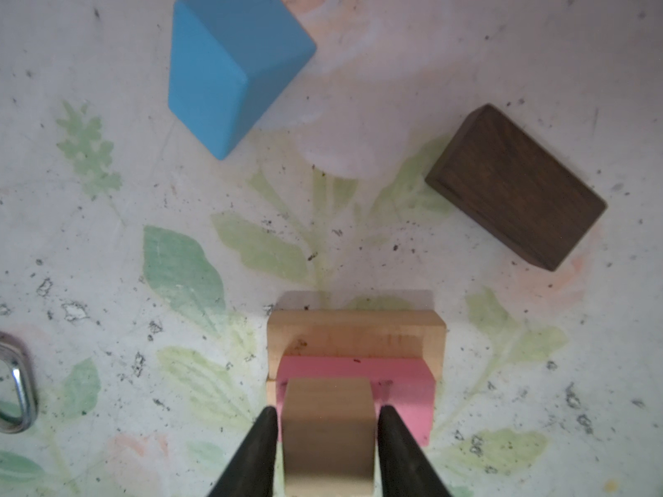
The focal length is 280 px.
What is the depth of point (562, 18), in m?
0.103
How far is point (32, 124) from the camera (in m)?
0.112
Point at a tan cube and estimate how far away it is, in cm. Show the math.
Location: (328, 423)
Edges: (282, 437), (375, 437)
Apparent size = 375 - 282 = 93 px
Actual size ≈ 2.8 cm
Depth = focal length · actual size / apparent size = 280 · 2.8 / 93 = 8.4 cm
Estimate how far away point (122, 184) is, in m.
0.117
